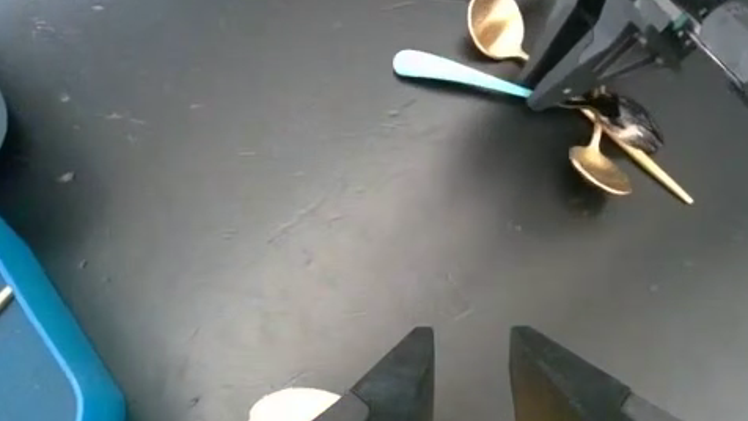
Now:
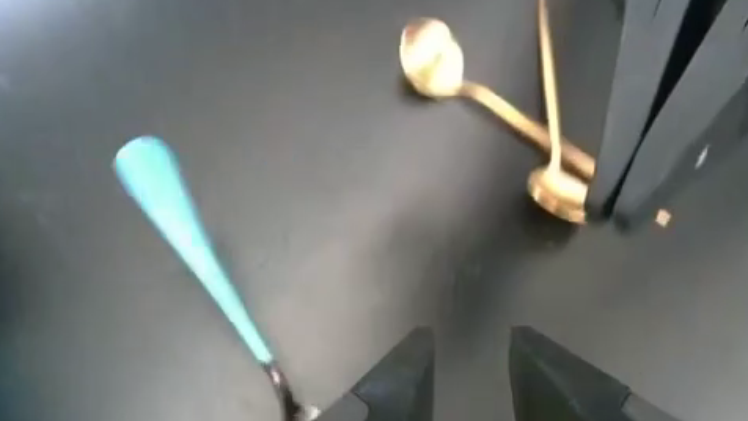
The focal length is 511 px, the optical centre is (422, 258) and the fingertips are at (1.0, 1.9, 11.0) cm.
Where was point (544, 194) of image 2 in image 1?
[585, 167]
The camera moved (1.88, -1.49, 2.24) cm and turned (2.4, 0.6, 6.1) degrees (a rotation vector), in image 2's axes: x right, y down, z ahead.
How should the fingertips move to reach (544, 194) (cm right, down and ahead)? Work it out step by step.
Match in image 1: (585, 167)
Lens distortion: small
Without the rotation = (585, 167) rotated by (-2.4, -0.6, -6.1) degrees = (569, 173)
Parallax in x = 569 - 544 = 25 px
Pixels from centre = 569 - 422 = 147 px
Depth = (focal length * move right - pixels from centre * move ahead) / parallax = (511 * 1.88 - 147 * 2.24) / 25 = (960.68 - 329.28) / 25 = 631.4 / 25 = 25.3 cm
Right of the camera = (x - centre x) * depth / focal length = (544 - 422) * 25.3 / 511 = 6.0 cm
Down from the camera = (y - centre y) * depth / focal length = (194 - 258) * 25.3 / 511 = -3.2 cm
Offset = (right, down, depth) - fingertips = (6.0, -3.2, 25.3) - (1.0, 1.9, 11.0) = (5.0, -5.1, 14.3) cm
If I closed now, would that point be between the fingertips? no
